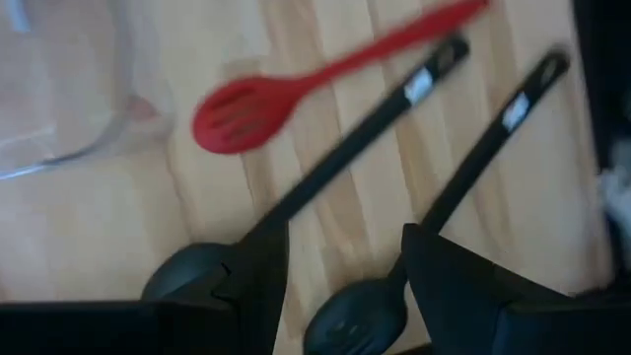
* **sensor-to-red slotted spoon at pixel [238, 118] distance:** 245 mm
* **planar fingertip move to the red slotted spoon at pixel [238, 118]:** Left: 72 mm / up: 16 mm
